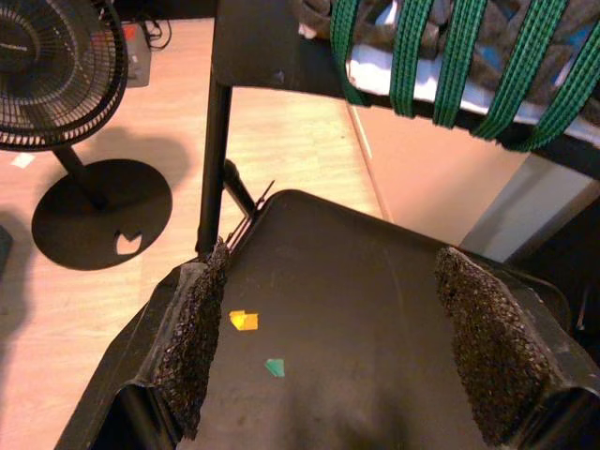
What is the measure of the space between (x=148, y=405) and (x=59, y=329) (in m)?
0.941

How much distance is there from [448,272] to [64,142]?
2.479 ft

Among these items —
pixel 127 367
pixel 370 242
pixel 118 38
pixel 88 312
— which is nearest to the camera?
pixel 127 367

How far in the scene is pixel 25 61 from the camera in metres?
0.590

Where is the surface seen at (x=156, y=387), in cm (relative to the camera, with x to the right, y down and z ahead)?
(-2.5, 2.9, 6.6)

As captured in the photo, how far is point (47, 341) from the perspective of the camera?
2.685ft

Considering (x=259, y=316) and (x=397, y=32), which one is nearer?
(x=397, y=32)

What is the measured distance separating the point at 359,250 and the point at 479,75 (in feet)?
0.874

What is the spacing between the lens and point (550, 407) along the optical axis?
0.214 feet

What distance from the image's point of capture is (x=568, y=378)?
63mm

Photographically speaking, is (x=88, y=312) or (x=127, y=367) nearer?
(x=127, y=367)

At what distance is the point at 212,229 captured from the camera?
0.432 metres

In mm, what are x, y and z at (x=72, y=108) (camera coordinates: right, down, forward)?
(-400, -200, 663)

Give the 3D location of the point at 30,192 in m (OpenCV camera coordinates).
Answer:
(-0.702, -0.078, 0.983)

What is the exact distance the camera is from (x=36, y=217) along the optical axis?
0.933 m

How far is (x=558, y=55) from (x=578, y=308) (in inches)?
13.19

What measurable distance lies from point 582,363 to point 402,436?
1.071 feet

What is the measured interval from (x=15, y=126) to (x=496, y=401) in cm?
79.4

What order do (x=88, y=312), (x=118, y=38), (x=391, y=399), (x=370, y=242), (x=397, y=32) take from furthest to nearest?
(x=88, y=312) > (x=118, y=38) > (x=370, y=242) > (x=391, y=399) > (x=397, y=32)

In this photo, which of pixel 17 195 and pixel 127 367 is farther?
pixel 17 195

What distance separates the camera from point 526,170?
1.522 ft

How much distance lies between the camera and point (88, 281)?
87.2 centimetres

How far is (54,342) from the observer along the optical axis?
32.31 inches
